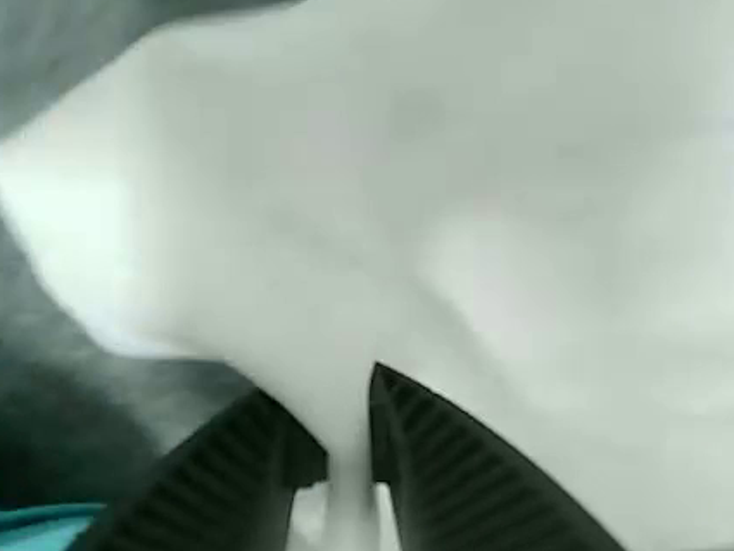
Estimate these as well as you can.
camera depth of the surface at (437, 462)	107 mm.
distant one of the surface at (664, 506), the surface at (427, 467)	The surface at (664, 506).
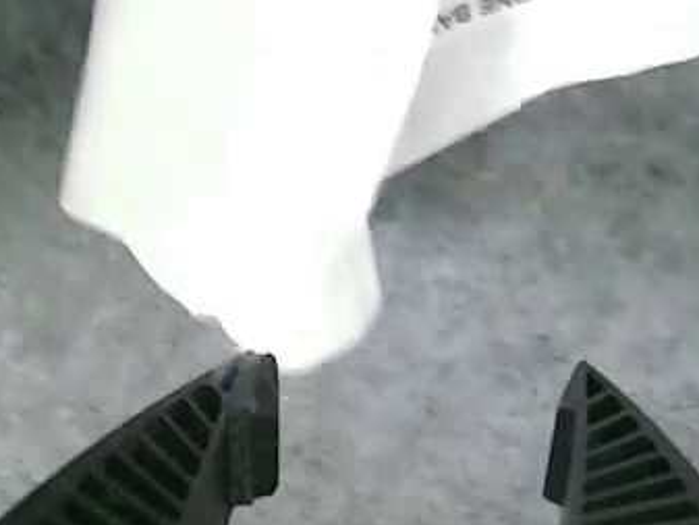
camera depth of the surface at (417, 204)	189 mm.
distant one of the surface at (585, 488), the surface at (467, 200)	The surface at (467, 200).
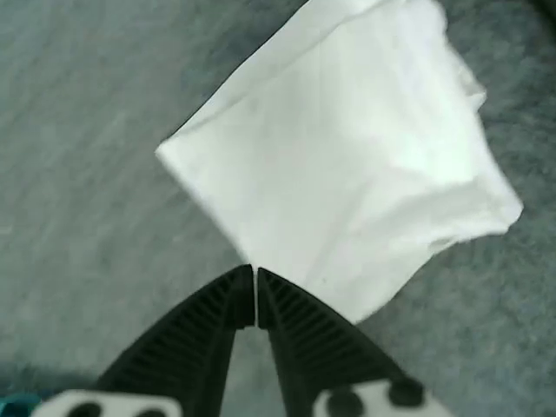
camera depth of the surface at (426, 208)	229 mm.
